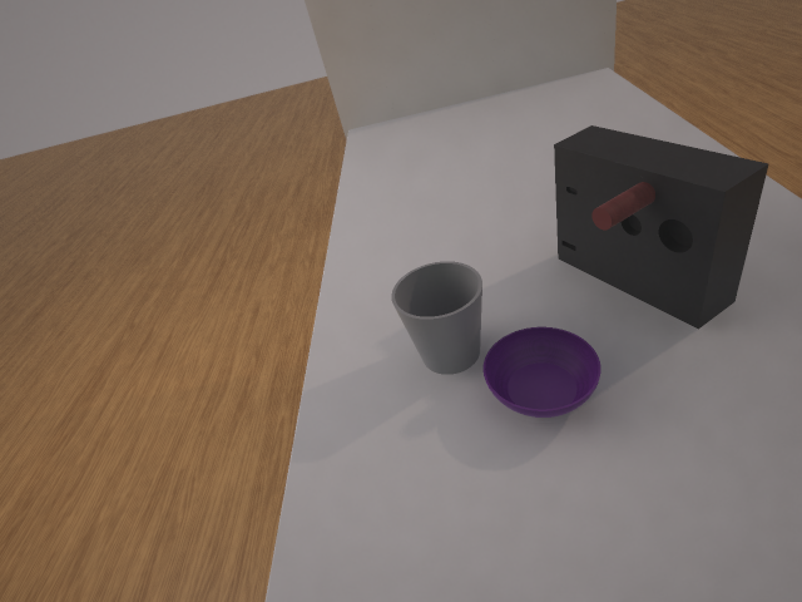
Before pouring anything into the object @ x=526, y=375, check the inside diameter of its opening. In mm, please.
about 89 mm

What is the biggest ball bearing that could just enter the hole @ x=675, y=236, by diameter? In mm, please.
about 30 mm

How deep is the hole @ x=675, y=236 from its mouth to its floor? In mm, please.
about 12 mm

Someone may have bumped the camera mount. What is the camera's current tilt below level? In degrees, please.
about 37 deg

